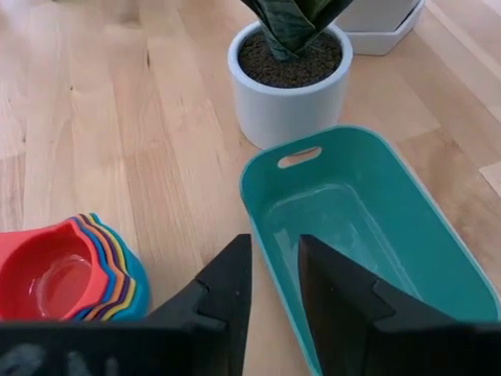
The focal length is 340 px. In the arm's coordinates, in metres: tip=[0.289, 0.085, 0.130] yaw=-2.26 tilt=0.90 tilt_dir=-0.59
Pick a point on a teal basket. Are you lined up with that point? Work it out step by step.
Teal basket: pixel (373, 240)
Going straight down, the gripper lands at: (286, 317)
Error right in the picture ~ 0.067 m
Error up in the picture ~ 0.053 m
Picture right, in the arm's axes = (cos(yaw), sin(yaw)) = (cos(-2.26), sin(-2.26)) = (-0.636, -0.772)
Picture up, in the arm's axes = (-sin(yaw), cos(yaw)) = (0.772, -0.636)
Move = error right * picture right + error up * picture up = 0.067 * (-0.636, -0.772) + 0.053 * (0.772, -0.636) = (-0.002, -0.085) m
New position = tip + move = (0.289, 0.085) + (-0.002, -0.085) = (0.287, 0.000) m
Distance to move = sqrt((-0.002)**2 + (-0.085)**2) = 0.085 m
Lined up (within 0.02 m)? 0.085 >= 0.02, so no
